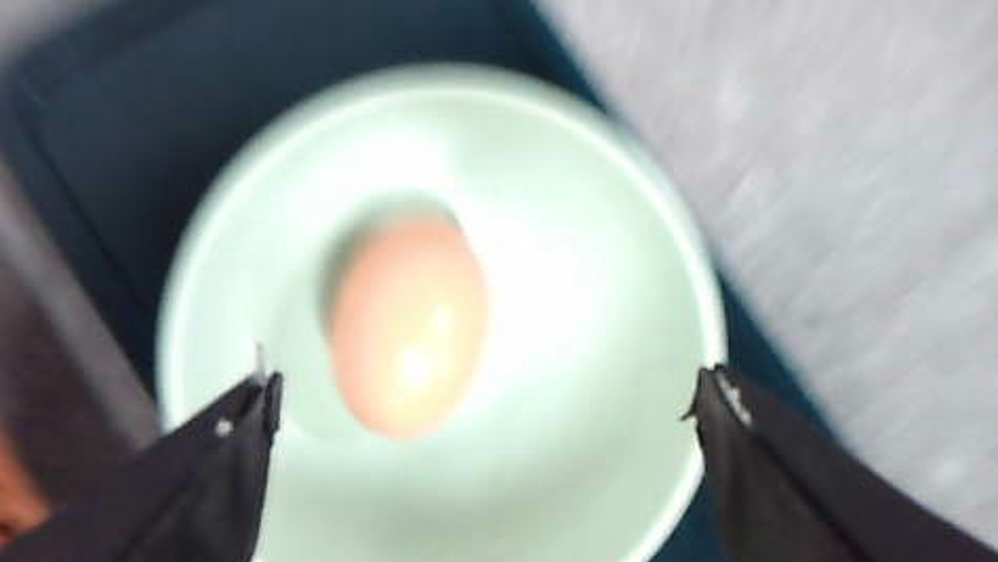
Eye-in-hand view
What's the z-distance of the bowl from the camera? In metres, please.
0.264 metres
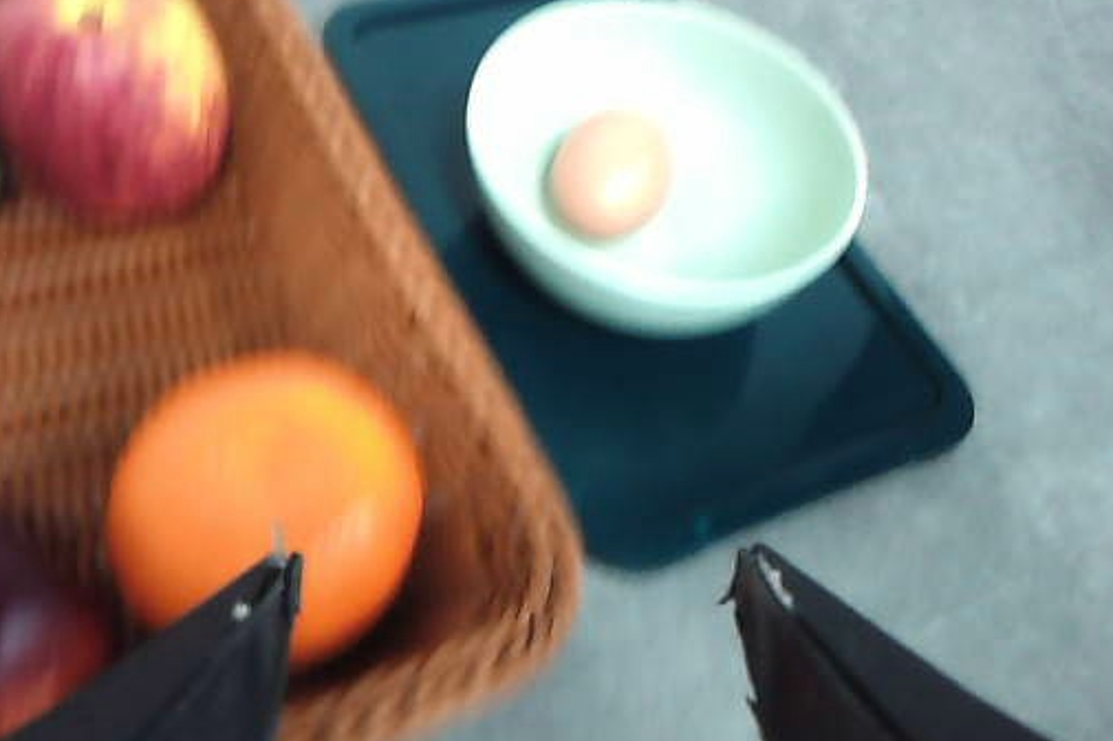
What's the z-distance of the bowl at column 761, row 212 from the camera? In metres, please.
0.377 metres
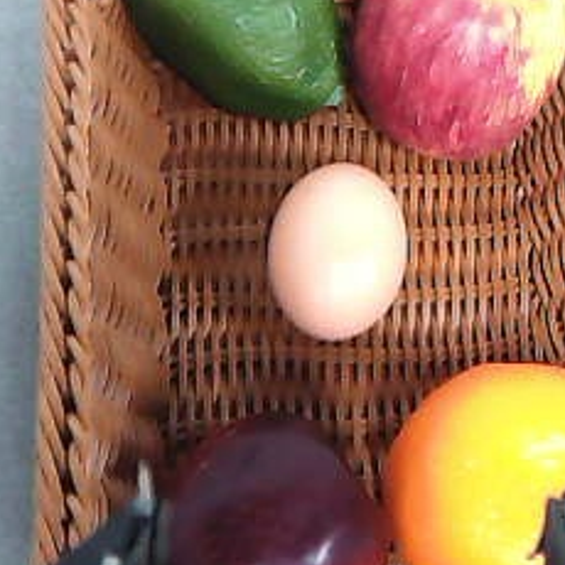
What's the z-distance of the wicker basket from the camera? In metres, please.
0.388 metres
